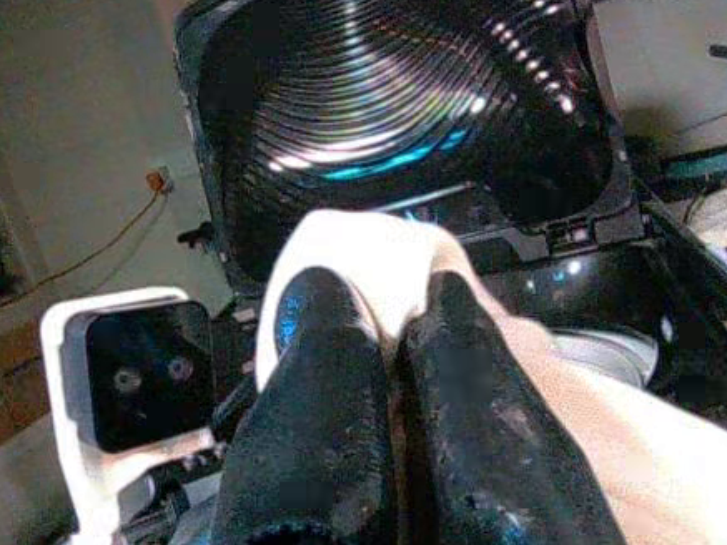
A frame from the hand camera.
Q1. Between the spot at pixel x=193, y=479 and the spot at pixel x=569, y=85, what's the distance in inches?
A1. Close to 24.6 in.

Q2. The spot at pixel x=210, y=442 — depth in inches?
A2. Maybe 8.2 in.

Q3. What distance separates the spot at pixel x=569, y=85 from the camera in inches?
A3. 27.7 in from the camera.

Q4. Verify: the spot at pixel x=566, y=186 has smaller depth from the camera than the spot at pixel x=193, y=479. True or false?
A4. false

